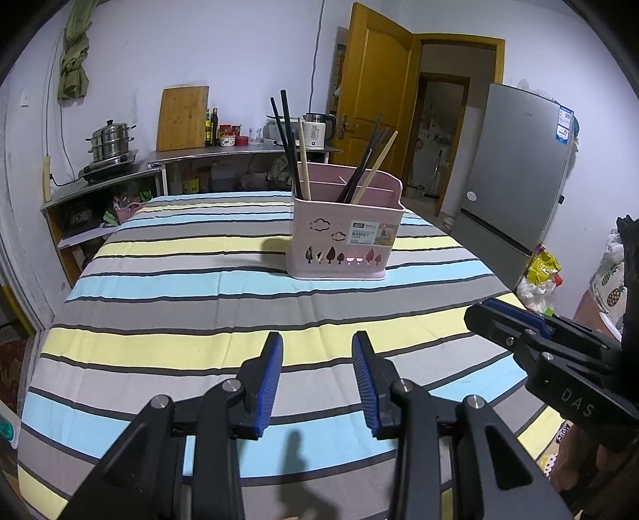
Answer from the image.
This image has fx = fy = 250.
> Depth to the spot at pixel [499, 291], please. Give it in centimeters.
35.2 centimeters, roughly.
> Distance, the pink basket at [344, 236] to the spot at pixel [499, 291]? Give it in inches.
About 12.1 inches, straight-line.
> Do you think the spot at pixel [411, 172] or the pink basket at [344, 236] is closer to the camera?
The pink basket at [344, 236] is closer.
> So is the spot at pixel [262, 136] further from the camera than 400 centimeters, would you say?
No.
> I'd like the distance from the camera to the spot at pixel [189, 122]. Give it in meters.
Approximately 1.179 meters.
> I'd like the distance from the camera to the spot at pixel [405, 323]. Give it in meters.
The depth is 0.284 meters.
